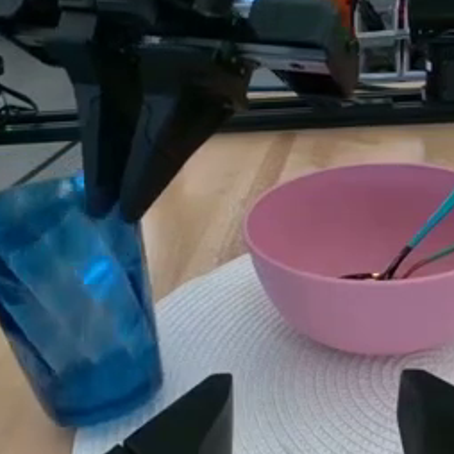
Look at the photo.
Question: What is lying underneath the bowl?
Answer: A round white woven placemat.

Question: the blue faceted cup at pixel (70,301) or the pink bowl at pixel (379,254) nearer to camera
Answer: The blue faceted cup.

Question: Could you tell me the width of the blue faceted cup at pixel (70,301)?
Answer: 7.0 cm.

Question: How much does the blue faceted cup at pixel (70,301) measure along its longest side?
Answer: 12.1 cm.

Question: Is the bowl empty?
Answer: No, there are utensils in it.

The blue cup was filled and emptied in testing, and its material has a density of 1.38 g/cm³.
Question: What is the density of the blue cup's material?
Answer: 1.38 g/cm³

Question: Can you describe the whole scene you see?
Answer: A translucent blue cup is tilted beneath a black robotic gripper on the left, and a pink bowl holding utensils with teal and green handles sits on a white woven placemat at right. The placemat rests on a light wooden table, with dark equipment and metal framing in the background. Black gripper fingers also poke in along the bottom edge.

